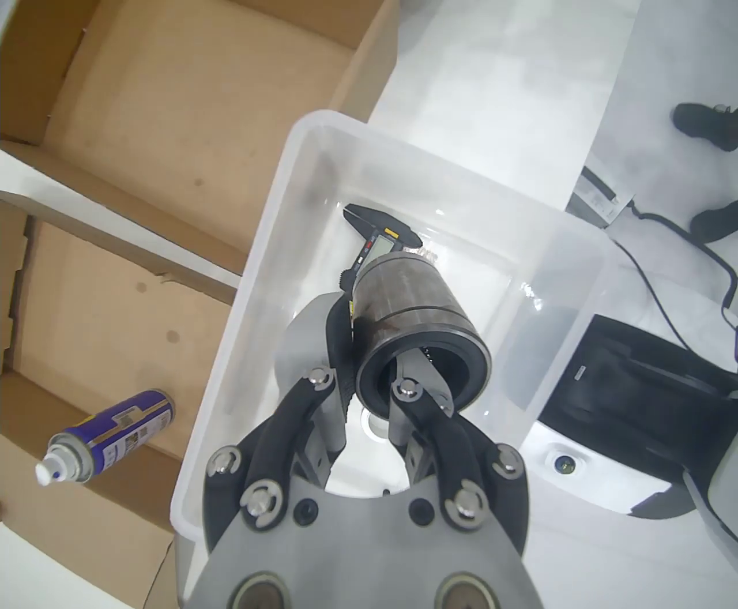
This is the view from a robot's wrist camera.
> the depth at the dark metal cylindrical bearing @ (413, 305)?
11.2 cm.
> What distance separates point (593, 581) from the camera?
101.4 cm.
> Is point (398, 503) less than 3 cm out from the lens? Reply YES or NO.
NO.
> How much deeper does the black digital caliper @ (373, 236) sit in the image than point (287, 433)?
15.5 cm.
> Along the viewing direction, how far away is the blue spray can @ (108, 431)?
21.1 cm.
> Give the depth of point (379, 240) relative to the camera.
23.3 cm.
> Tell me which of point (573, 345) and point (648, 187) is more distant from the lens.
Point (648, 187).
